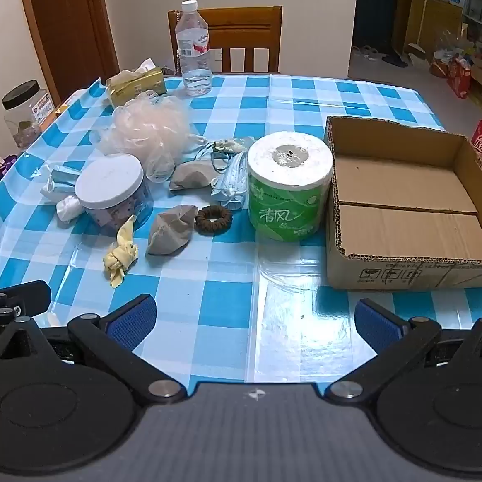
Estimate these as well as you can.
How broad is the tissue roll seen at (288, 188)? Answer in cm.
Just about 8.9 cm.

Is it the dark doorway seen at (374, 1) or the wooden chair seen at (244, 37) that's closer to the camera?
Should be the wooden chair.

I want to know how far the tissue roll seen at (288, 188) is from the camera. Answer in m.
Roughly 0.318 m.

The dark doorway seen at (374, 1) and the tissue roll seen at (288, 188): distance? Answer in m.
4.082 m or so.

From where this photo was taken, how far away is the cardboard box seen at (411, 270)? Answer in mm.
Looks like 296 mm.

